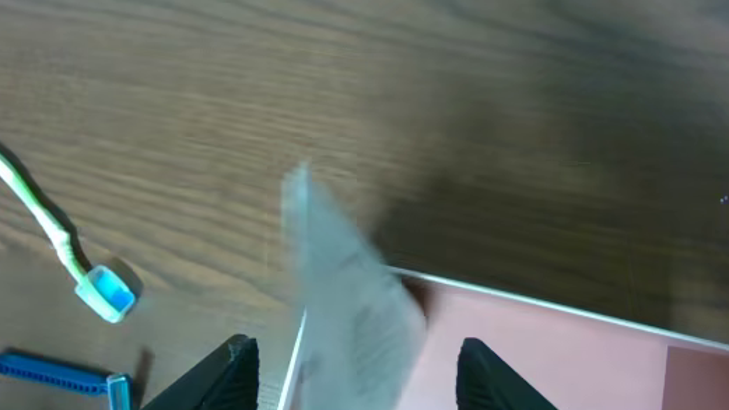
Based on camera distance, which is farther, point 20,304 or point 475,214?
point 20,304

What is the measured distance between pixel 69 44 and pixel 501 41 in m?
0.34

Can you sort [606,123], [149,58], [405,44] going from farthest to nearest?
[149,58], [405,44], [606,123]

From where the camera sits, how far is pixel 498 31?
1.038ft

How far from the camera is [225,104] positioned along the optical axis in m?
0.33

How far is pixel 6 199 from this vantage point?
33.4 cm

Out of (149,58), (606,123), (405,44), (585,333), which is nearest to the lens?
(585,333)

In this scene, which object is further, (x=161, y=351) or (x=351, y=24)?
(x=351, y=24)

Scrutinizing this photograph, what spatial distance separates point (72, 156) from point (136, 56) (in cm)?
9.1

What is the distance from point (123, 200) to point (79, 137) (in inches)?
2.63

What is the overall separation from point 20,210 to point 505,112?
1.175 ft

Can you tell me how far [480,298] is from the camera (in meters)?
0.28

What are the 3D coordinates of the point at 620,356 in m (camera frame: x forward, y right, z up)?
(0.260, 0.146, -0.086)

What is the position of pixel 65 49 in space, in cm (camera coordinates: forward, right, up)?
(35.7, -24.2, 12.5)

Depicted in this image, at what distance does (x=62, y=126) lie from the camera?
0.34 meters

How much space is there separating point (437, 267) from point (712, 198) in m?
0.17

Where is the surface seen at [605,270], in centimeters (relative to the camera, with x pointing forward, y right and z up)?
(27.4, 14.4, -3.9)

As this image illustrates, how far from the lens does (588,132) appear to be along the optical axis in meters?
0.29

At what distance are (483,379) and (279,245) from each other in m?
0.23

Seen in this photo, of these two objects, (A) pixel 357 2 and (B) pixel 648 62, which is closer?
(B) pixel 648 62

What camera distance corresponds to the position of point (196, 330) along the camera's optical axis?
29.5 centimetres

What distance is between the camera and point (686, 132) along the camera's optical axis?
28.6 cm

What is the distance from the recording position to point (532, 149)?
0.970 feet
